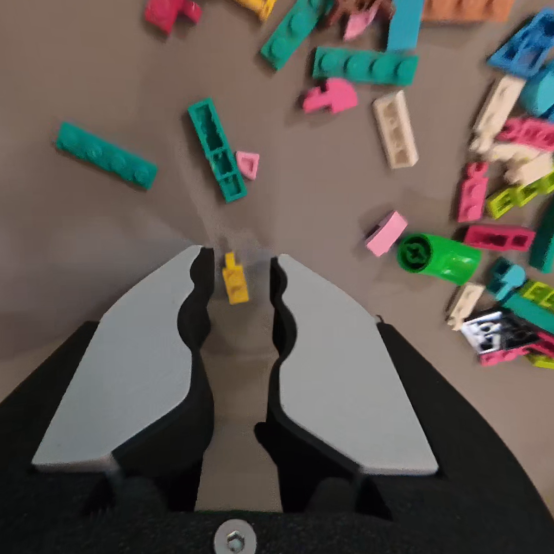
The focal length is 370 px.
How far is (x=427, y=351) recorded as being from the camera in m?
0.190

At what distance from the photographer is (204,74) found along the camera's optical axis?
0.116 metres

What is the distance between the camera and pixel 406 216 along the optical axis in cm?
15.2

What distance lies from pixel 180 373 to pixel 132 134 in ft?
0.281

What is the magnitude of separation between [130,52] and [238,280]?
8.4 cm

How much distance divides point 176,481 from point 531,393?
20.2 centimetres

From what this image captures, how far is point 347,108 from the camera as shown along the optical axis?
12.0 cm

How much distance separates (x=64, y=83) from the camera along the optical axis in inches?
4.35

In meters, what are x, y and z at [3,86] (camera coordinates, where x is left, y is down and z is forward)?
(0.085, -0.058, 0.108)

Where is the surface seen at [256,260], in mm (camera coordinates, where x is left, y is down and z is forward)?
(9, -6, 151)

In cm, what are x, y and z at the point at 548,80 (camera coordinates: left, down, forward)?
(-8.2, -6.0, 12.6)

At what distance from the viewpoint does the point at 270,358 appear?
0.178 meters

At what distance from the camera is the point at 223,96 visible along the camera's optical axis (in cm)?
12.0

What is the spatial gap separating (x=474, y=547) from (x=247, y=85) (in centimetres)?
12.4

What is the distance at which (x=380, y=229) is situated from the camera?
0.482 feet

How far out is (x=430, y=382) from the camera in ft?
0.267

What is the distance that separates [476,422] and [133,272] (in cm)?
12.3
